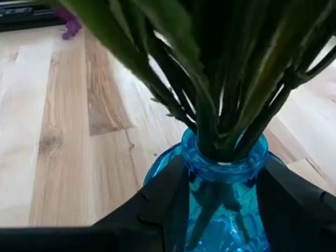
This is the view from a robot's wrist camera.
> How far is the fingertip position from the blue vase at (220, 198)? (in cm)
about 1.4 centimetres
